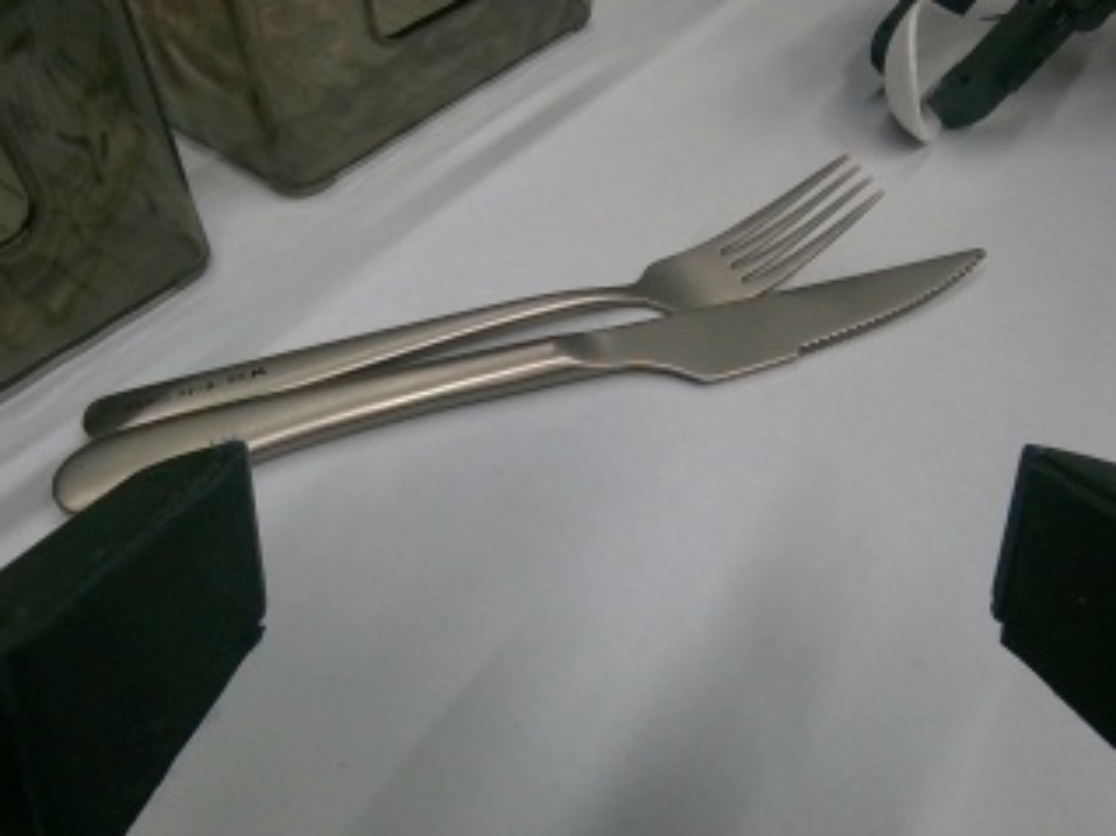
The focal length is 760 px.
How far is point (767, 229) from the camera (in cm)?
21.6
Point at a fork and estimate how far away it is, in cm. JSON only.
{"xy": [743, 260], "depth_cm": 20.7}
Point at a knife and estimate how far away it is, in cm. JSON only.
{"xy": [704, 344], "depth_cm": 18.2}
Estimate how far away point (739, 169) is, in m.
0.234
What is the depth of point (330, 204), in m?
0.210
